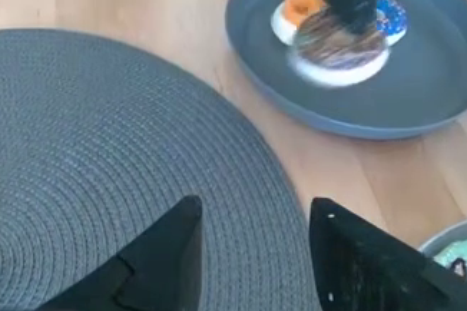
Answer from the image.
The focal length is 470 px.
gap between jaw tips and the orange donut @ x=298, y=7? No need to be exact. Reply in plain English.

The distance from the fingertips to the orange donut @ x=298, y=7 is 26 cm.

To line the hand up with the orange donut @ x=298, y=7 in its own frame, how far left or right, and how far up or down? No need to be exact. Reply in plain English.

To line the gripper up with the orange donut @ x=298, y=7 in its own frame, it should move 5 cm right and 3 cm up.

